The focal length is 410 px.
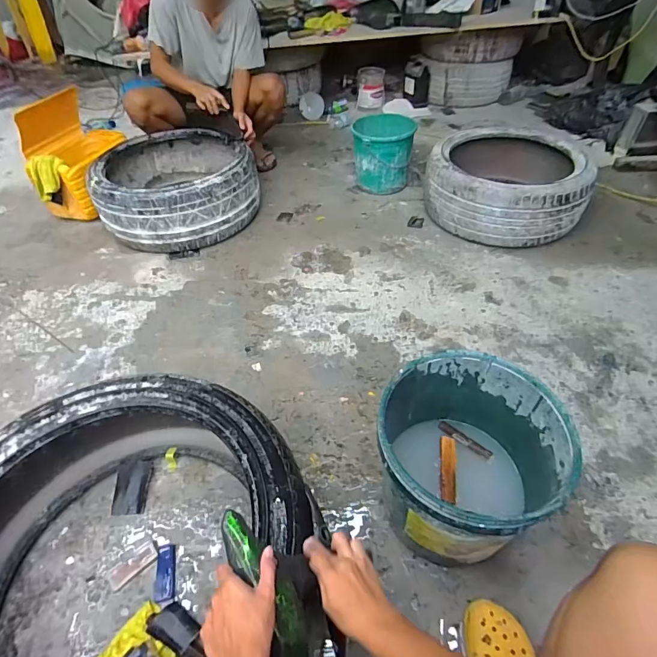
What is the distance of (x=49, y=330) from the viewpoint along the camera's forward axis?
134.5 cm

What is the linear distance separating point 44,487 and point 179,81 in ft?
5.325

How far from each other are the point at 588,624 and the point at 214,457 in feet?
2.502

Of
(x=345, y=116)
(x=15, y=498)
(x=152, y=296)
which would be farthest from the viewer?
(x=345, y=116)

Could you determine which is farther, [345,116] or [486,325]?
[345,116]

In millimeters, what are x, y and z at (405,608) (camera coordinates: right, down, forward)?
(143, 520, 770)

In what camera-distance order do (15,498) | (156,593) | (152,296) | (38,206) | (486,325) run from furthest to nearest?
1. (38,206)
2. (152,296)
3. (486,325)
4. (15,498)
5. (156,593)

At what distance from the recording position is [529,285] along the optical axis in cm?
138.7

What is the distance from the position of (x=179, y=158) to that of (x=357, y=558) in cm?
198.4

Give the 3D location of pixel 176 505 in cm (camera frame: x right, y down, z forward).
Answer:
(-33.5, 39.2, 91.5)

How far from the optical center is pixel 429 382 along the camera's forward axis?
0.822 m

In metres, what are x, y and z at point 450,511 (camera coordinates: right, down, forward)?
(0.174, 0.262, 0.592)

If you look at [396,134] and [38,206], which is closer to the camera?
[396,134]

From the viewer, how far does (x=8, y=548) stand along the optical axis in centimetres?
84.5

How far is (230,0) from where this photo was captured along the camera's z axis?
1719 mm

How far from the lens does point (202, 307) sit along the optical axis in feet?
4.539

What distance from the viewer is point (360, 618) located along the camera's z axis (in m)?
0.504

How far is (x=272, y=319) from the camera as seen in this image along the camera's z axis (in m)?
1.332

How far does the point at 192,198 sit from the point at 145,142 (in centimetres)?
64.5

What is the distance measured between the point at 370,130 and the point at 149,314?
123.2cm

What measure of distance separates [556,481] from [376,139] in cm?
149.7

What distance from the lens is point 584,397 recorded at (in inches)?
42.27
